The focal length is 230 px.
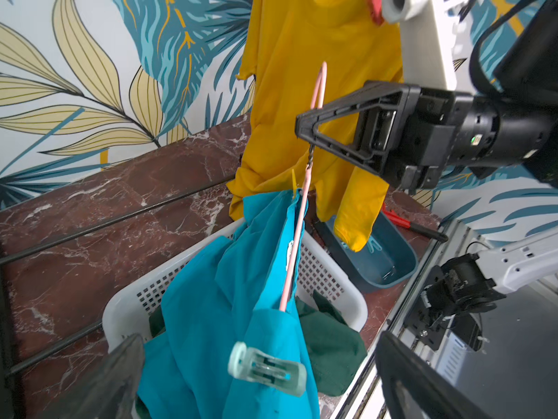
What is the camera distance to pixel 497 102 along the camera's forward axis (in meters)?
0.206

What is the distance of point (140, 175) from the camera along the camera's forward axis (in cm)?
59.0

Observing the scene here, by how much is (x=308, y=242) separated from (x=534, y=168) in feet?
0.993

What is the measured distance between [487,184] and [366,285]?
0.459 meters

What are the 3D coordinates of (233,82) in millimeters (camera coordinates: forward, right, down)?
(766, -154, -395)

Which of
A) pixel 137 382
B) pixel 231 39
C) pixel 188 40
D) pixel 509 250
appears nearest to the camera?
pixel 137 382

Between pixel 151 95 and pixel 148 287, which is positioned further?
pixel 151 95

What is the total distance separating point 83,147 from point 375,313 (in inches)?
30.03

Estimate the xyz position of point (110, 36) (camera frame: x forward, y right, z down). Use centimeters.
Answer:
(45.3, -34.8, -33.4)

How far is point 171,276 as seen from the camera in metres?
0.377

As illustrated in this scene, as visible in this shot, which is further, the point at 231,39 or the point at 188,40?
the point at 231,39

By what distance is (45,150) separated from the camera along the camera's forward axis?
47.3 cm

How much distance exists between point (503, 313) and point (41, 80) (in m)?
1.091

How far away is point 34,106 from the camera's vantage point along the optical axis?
1.376ft

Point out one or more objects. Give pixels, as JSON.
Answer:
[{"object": "yellow clothespin", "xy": [294, 179]}, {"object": "pale teal clothespin", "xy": [266, 370]}, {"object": "pink hanger", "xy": [299, 231]}]

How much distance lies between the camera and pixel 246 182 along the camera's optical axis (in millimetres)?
557

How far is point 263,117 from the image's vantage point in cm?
51.9

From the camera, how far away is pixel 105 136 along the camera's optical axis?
55.2cm
